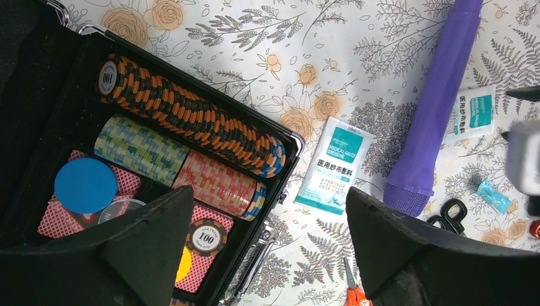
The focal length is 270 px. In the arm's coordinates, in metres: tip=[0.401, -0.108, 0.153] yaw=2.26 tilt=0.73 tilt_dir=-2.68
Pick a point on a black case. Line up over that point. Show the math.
Black case: pixel (55, 115)
Going straight down, the gripper lands at: (247, 158)
Gap right in the image: about -0.149 m
Gap up in the image: about 0.040 m
Image right, in the arm's axes = (cos(yaw), sin(yaw)) = (cos(2.26), sin(2.26)) = (-0.636, 0.772)
Image up, in the arm's axes = (-sin(yaw), cos(yaw)) = (-0.772, -0.636)
Move = gap right * image right + gap up * image up = -0.149 * (-0.636, 0.772) + 0.040 * (-0.772, -0.636) = (0.064, -0.140) m
New position = tip + move = (0.401, -0.108) + (0.064, -0.140) = (0.465, -0.248) m
Distance to move = sqrt(0.064^2 + (-0.140)^2) = 0.154 m
Lined up before moving (within 0.02 m)? 0.154 >= 0.02, so no
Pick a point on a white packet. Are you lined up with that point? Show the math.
White packet: pixel (344, 145)
Going straight down, the gripper lands at: (247, 158)
Gap right in the image: about 0.110 m
Gap up in the image: about 0.006 m
Image right, in the arm's axes = (cos(yaw), sin(yaw)) = (cos(2.26), sin(2.26)) = (-0.636, 0.772)
Image up, in the arm's axes = (-sin(yaw), cos(yaw)) = (-0.772, -0.636)
Move = gap right * image right + gap up * image up = 0.110 * (-0.636, 0.772) + 0.006 * (-0.772, -0.636) = (-0.075, 0.081) m
New position = tip + move = (0.401, -0.108) + (-0.075, 0.081) = (0.326, -0.027) m
Distance to move = sqrt((-0.075)^2 + 0.081^2) = 0.110 m
Lined up (within 0.02 m)? 0.110 >= 0.02, so no
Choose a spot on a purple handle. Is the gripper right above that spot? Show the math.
Purple handle: pixel (411, 174)
Going straight down, the gripper lands at: (247, 158)
Gap right in the image: about 0.170 m
Gap up in the image: about -0.023 m
Image right, in the arm's axes = (cos(yaw), sin(yaw)) = (cos(2.26), sin(2.26)) = (-0.636, 0.772)
Image up, in the arm's axes = (-sin(yaw), cos(yaw)) = (-0.772, -0.636)
Move = gap right * image right + gap up * image up = 0.170 * (-0.636, 0.772) + (-0.023) * (-0.772, -0.636) = (-0.090, 0.146) m
New position = tip + move = (0.401, -0.108) + (-0.090, 0.146) = (0.311, 0.038) m
Distance to move = sqrt((-0.090)^2 + 0.146^2) = 0.172 m
Lined up (within 0.02 m)? 0.172 >= 0.02, so no
